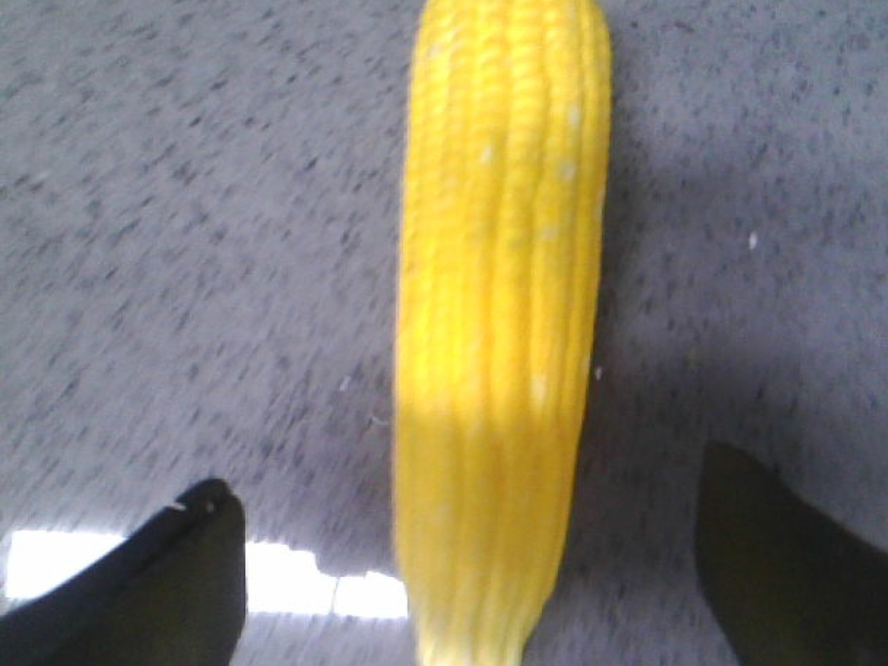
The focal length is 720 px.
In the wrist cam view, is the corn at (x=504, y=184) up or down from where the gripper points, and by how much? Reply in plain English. The TCP, moving up or down in the tool frame to center on the corn, needs to go 44 mm up.
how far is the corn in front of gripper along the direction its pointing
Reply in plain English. The fingertips would come level with the corn after a forward move of 66 mm.
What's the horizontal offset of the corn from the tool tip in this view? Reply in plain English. The off-center distance of the corn from the gripper centerline is 6 mm to the right.
